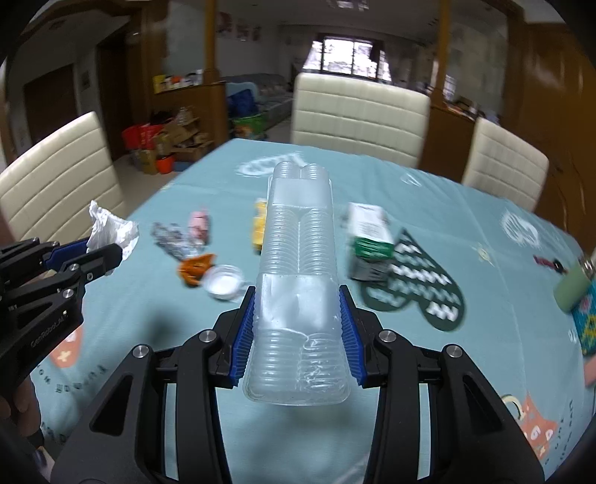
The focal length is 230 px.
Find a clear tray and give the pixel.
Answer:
(298, 261)

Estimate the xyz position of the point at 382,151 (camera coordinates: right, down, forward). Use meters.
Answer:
(0.246, -0.253, 0.601)

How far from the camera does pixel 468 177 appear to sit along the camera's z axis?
578mm

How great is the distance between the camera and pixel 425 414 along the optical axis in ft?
0.410

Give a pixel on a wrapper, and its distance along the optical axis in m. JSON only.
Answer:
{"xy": [196, 269], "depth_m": 0.232}

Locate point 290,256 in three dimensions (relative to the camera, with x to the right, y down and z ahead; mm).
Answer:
(-3, 9, 120)

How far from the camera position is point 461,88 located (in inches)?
56.16

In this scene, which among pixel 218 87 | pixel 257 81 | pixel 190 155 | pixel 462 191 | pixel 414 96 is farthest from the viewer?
pixel 257 81

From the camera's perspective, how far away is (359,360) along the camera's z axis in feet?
0.224

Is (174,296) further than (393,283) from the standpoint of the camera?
No

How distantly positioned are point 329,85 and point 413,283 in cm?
57.0

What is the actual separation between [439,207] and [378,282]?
0.251m

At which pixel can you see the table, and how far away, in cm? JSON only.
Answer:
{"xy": [466, 231], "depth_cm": 33.1}

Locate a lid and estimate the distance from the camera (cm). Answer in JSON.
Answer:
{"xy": [224, 285], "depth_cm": 22.8}

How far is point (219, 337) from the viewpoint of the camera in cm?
7.4

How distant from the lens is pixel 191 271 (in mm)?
229

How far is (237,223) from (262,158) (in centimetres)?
23.3

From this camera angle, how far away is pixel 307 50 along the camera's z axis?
4.070m

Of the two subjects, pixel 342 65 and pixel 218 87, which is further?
pixel 342 65

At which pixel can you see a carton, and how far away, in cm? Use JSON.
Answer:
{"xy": [371, 233], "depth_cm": 25.1}

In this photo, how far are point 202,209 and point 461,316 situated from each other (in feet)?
1.283

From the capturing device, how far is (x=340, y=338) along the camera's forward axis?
0.096 meters
